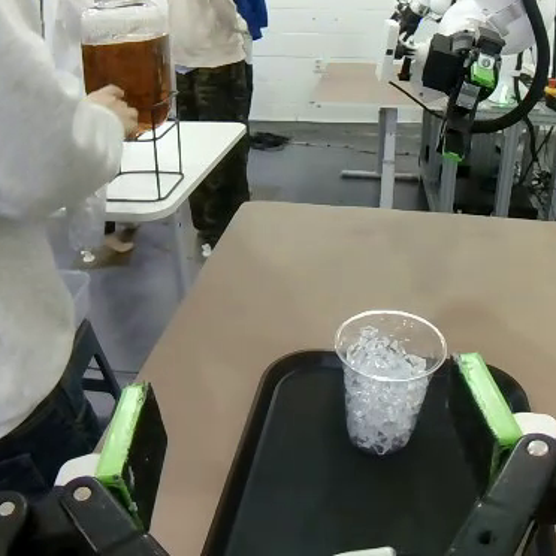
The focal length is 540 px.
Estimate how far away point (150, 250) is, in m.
2.511
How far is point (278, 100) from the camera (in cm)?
422.1
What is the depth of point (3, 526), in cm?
7.8
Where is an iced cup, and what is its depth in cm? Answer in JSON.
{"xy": [387, 381], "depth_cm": 38.9}
